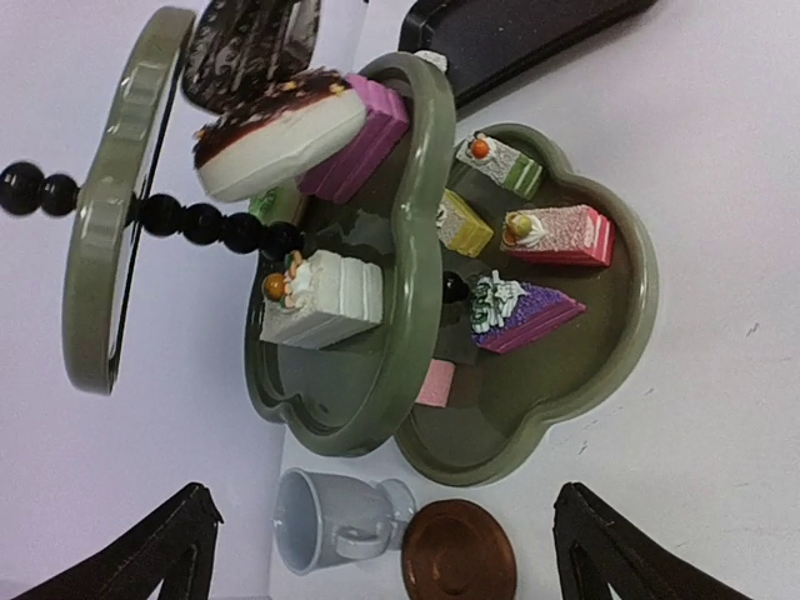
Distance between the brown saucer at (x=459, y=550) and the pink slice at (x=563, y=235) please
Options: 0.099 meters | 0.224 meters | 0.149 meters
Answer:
0.224 meters
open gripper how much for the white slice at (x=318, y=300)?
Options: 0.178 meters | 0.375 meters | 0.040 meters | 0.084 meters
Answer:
0.040 meters
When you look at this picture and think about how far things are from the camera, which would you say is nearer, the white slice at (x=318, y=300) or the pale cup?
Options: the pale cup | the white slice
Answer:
the white slice
